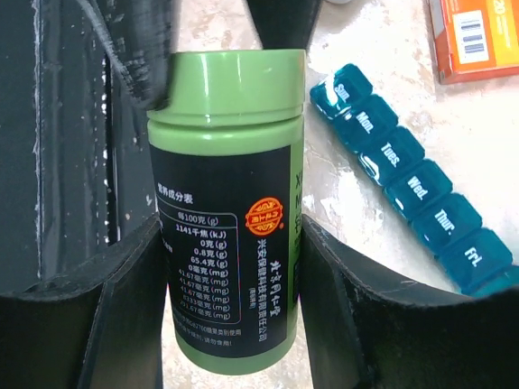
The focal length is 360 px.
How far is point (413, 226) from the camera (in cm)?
24.0
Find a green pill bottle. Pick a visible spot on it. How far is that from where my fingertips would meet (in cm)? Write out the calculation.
Where the fingertips would meet: pixel (234, 220), depth ≈ 14.9 cm
Green pill bottle: pixel (227, 141), depth ≈ 9.2 cm
Forward = object depth − fingertip depth = 9.2 − 14.9 = -5.7 cm
Right of the fingertips ≈ -0.1 cm
Down from the fingertips ≈ -2.7 cm
Straight-line distance = √(forward² + right² + down²) = √((-5.7)² + (-0.1)² + (-2.7)²) = 6.3 cm
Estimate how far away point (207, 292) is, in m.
0.111
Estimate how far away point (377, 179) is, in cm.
24.5
